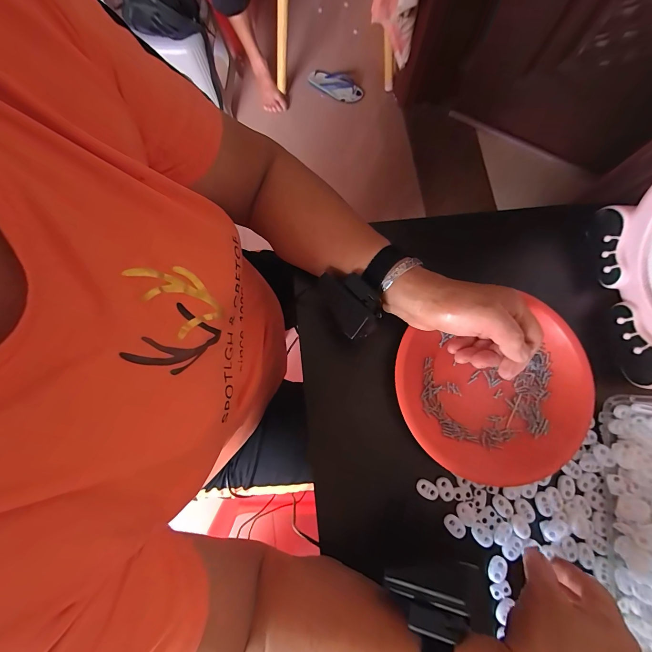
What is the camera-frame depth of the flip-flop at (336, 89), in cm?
130.8
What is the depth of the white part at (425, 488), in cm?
31.0
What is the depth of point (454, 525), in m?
0.301
